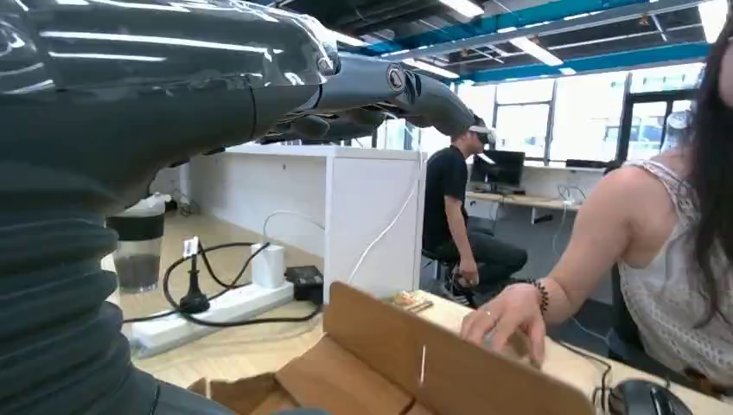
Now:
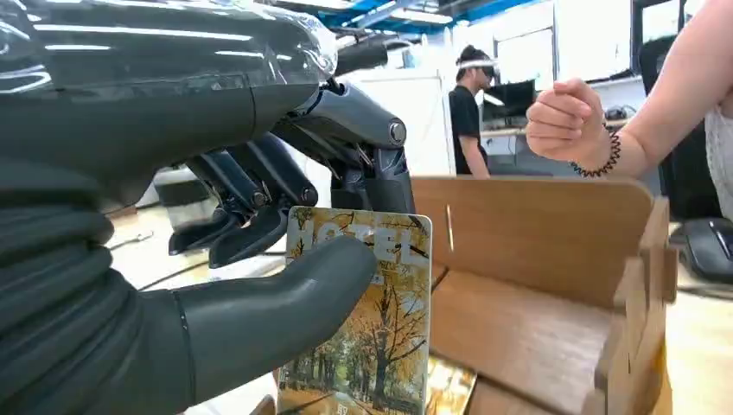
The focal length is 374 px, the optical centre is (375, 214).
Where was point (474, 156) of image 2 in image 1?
[456, 220]
